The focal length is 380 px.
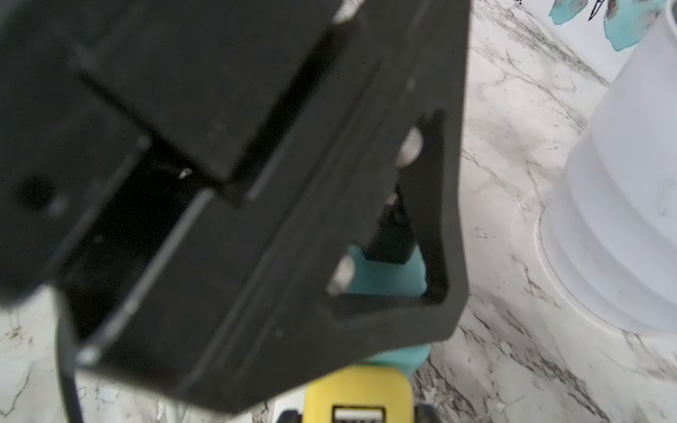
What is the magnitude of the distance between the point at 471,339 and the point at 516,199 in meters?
0.101

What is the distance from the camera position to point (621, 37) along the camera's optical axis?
364mm

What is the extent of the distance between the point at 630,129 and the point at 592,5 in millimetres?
322

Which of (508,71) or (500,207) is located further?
(508,71)

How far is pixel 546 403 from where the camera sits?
0.167 metres

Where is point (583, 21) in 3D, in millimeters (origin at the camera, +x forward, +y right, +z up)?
(395, 259, 187)

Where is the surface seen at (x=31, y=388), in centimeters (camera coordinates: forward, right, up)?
(14.0, -11.3, -6.1)

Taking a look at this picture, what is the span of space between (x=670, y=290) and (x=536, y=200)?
9.7 centimetres

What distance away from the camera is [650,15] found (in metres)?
0.340

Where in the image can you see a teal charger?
[387, 274]

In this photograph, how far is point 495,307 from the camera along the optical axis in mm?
191

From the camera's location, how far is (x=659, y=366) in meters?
0.188

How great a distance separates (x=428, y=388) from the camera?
16.3cm

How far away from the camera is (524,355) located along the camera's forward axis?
0.179 meters

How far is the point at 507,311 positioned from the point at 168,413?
16.1 centimetres

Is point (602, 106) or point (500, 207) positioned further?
point (500, 207)

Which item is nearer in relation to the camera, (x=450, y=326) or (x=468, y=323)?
(x=450, y=326)

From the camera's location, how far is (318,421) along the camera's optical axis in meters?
0.080
